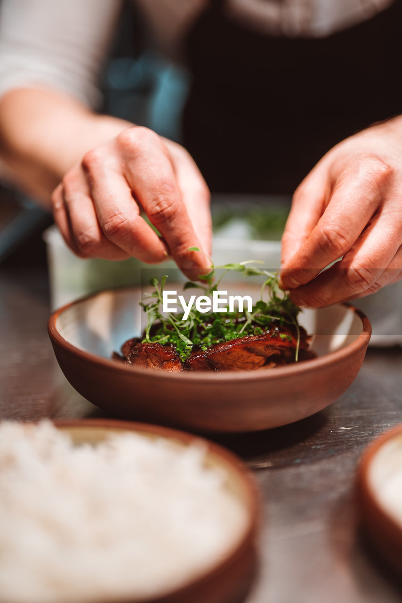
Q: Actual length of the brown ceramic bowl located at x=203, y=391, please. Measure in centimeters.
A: 15.8
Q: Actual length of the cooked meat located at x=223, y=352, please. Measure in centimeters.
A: 10.9
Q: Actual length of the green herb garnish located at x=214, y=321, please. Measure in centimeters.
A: 9.6
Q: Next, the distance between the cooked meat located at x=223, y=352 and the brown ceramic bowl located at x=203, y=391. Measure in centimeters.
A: 6.0
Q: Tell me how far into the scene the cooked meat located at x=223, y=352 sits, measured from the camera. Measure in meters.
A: 0.388
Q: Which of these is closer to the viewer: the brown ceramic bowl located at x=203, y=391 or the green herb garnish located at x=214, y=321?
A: brown ceramic bowl
